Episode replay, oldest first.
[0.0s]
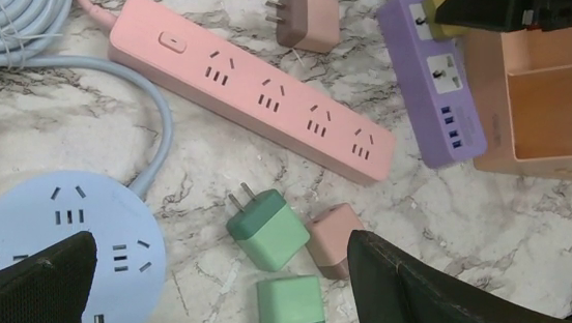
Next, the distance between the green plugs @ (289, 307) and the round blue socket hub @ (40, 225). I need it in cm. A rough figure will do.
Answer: 17
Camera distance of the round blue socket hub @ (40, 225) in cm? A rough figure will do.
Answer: 24
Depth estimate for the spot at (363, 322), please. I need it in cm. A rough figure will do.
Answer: 13
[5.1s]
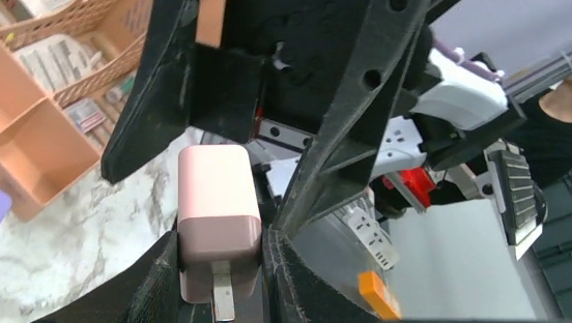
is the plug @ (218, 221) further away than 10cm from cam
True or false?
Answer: True.
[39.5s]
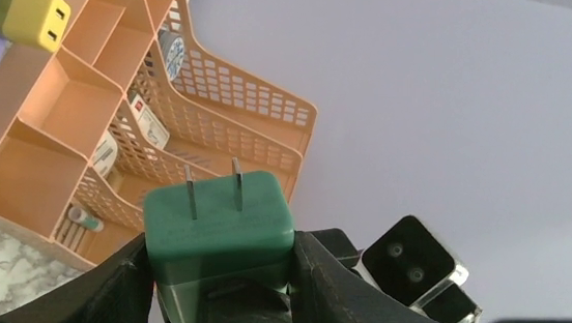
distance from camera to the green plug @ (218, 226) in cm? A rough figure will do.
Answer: 12
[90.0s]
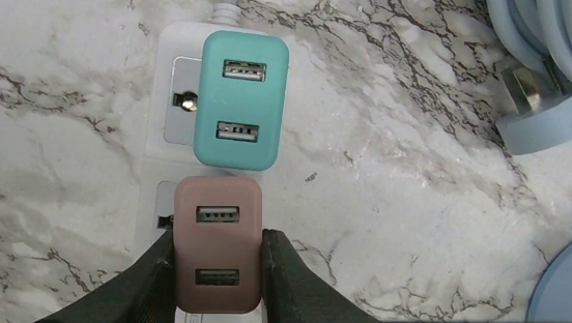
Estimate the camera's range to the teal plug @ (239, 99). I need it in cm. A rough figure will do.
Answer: 13
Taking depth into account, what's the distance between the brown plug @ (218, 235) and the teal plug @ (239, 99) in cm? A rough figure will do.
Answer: 4
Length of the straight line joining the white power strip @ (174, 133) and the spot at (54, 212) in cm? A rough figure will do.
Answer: 7
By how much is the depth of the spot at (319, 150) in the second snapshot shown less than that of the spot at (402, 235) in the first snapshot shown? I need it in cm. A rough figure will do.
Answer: 21
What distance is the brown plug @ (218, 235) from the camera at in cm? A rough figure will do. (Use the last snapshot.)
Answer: 13
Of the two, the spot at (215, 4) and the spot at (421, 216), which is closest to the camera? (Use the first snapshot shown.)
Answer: spot at (215, 4)
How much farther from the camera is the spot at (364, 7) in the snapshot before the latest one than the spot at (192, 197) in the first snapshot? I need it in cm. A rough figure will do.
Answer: 52
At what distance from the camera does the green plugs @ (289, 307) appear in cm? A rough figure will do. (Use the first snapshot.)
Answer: 30
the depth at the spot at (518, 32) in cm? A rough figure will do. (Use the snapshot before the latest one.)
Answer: 82
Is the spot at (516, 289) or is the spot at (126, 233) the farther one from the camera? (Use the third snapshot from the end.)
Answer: spot at (516, 289)
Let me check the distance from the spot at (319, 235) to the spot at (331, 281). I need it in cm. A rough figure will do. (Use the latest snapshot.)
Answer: 2
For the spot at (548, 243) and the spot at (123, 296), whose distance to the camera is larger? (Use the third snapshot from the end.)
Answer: spot at (548, 243)
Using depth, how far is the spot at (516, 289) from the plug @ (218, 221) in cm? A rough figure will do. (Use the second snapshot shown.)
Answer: 262
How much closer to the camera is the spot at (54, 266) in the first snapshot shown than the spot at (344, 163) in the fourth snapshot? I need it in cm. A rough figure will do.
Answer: 11
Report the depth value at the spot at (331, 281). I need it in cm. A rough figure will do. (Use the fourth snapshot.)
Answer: 22
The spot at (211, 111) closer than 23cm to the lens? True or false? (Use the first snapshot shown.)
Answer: False.
